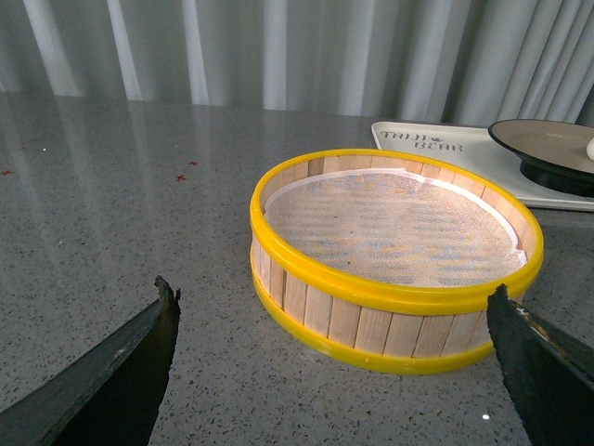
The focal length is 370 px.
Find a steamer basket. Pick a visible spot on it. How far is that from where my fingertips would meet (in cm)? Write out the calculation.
Where the fingertips would meet: pixel (329, 306), depth ≈ 10.2 cm
Steamer basket: pixel (369, 324), depth ≈ 21.7 cm
Forward = object depth - fingertip depth = 21.7 - 10.2 = 11.5 cm
Right of the fingertips ≈ 3.4 cm
Down from the fingertips ≈ 3.5 cm
Total distance = sqrt(forward^2 + right^2 + down^2) = sqrt(11.5^2 + 3.4^2 + 3.5^2) = 12.5 cm
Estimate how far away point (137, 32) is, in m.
0.682
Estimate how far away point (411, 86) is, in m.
0.715
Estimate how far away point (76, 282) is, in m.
0.292
